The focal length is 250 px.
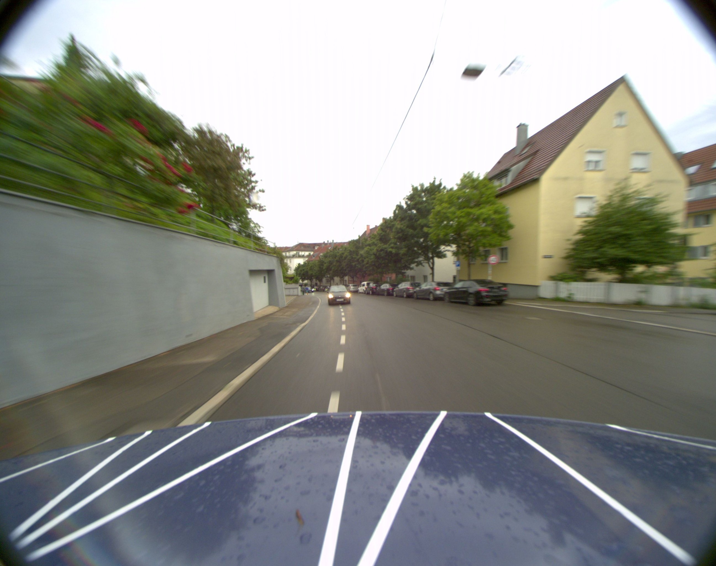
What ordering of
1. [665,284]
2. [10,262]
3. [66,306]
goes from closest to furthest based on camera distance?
1. [10,262]
2. [66,306]
3. [665,284]

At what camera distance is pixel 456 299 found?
15163 millimetres

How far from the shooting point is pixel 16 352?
10.6 feet

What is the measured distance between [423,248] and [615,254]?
14.4 m

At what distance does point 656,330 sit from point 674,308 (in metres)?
9.75

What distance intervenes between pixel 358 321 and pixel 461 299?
7.03m

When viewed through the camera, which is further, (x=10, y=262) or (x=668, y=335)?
(x=668, y=335)

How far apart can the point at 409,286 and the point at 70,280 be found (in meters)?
20.9

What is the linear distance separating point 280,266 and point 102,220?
39.4 feet

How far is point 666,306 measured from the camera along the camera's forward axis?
42.8ft

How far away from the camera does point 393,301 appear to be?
64.0ft

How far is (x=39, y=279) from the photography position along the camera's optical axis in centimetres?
356

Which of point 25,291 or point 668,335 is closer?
point 25,291

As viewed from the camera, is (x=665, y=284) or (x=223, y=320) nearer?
(x=223, y=320)

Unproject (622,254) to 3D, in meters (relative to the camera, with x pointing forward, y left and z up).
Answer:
(11.76, -12.29, 1.47)

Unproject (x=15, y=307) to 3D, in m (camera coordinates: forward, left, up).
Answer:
(3.27, 4.47, -0.28)

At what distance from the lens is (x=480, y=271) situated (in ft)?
70.5

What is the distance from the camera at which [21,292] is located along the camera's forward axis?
3342mm

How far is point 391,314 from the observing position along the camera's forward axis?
1215 cm

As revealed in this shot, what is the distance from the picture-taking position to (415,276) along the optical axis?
117 ft

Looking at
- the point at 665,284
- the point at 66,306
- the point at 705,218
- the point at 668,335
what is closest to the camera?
the point at 66,306

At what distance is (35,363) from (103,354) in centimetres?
89

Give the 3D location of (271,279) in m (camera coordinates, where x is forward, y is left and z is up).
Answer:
(15.45, 5.39, 0.37)
